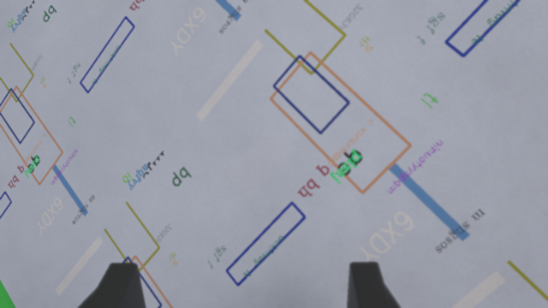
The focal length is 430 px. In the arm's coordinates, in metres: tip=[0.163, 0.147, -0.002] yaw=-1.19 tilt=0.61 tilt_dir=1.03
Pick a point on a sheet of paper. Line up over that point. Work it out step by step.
Sheet of paper: pixel (275, 151)
Going straight down, the gripper lands at: (282, 274)
Error right in the picture ≈ -0.002 m
Error up in the picture ≈ 0.036 m
Picture right, in the arm's axes = (cos(yaw), sin(yaw)) = (cos(-1.19), sin(-1.19)) = (0.372, -0.928)
Picture up, in the arm's axes = (-sin(yaw), cos(yaw)) = (0.928, 0.372)
Move = error right · picture right + error up · picture up = -0.002 · (0.372, -0.928) + 0.036 · (0.928, 0.372) = (0.033, 0.015) m
Target = tip + move = (0.163, 0.147) + (0.033, 0.015) = (0.196, 0.162) m
Length of the move = √(0.033² + 0.015²) = 0.036 m
Lined up before moving (within 0.02 m)? 0.036 ≥ 0.02, so no
